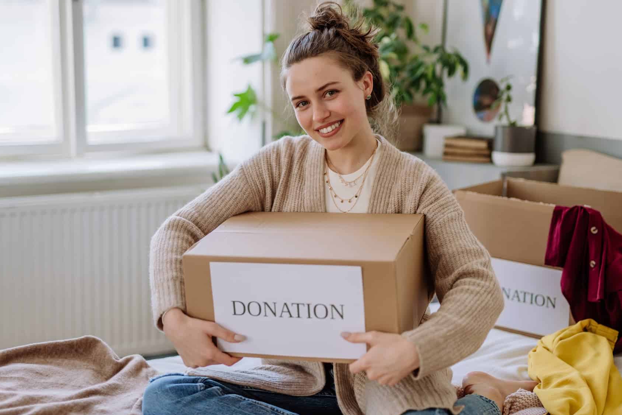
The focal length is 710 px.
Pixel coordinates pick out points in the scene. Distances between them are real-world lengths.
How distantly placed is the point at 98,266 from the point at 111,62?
87 centimetres

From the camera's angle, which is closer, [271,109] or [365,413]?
[365,413]

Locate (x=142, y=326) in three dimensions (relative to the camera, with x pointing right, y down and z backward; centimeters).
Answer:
(-65, 46, -278)

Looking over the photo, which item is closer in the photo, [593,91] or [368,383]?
[368,383]

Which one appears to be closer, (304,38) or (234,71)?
(304,38)

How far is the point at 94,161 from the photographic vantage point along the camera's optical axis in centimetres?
287

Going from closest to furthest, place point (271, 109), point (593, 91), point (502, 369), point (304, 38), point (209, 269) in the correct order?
1. point (209, 269)
2. point (304, 38)
3. point (502, 369)
4. point (593, 91)
5. point (271, 109)

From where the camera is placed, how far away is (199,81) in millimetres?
3136

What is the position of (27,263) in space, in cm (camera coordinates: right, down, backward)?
(-100, 20, -253)

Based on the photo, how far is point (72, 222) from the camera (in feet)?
8.45

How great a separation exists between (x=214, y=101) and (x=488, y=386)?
2012 millimetres

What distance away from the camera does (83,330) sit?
267 centimetres

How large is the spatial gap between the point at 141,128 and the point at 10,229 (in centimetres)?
81

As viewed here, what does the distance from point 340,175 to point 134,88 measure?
6.07 feet

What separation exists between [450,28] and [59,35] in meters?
1.53

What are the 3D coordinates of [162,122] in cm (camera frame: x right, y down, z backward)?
(-65, -38, -316)

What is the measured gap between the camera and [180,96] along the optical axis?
317 centimetres

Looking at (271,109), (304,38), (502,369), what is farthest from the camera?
(271,109)

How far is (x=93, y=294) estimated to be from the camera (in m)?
2.66

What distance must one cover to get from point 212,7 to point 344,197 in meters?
1.87

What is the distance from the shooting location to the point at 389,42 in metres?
2.60

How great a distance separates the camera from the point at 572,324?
1.78m

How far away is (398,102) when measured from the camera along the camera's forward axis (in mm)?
2632
